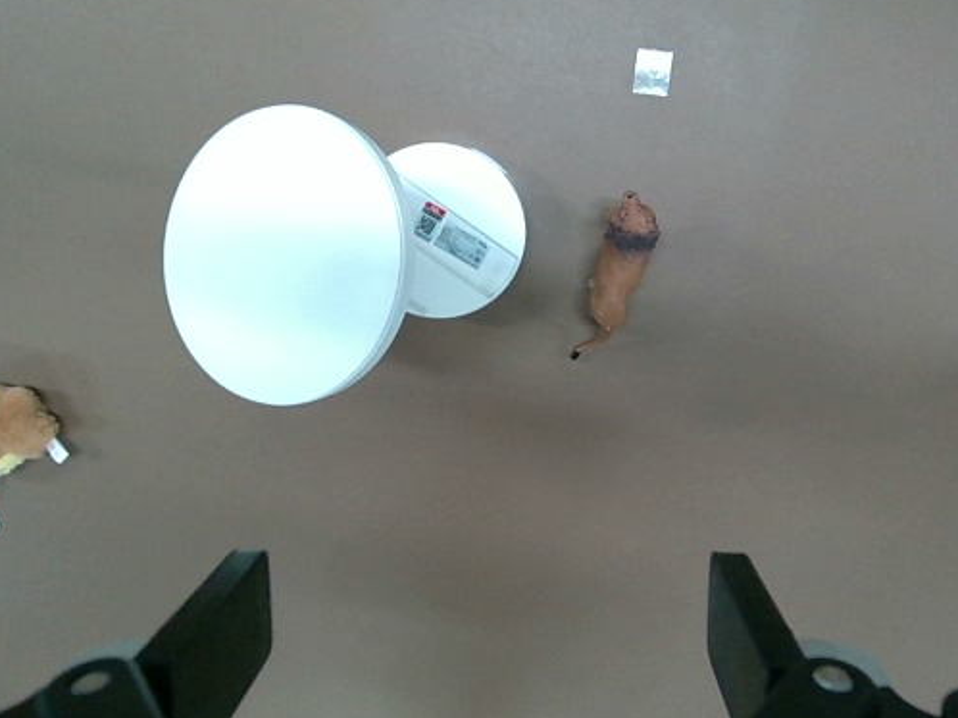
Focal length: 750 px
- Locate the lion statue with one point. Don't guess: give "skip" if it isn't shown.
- (620, 278)
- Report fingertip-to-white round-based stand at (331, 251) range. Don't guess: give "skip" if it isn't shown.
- 152 mm
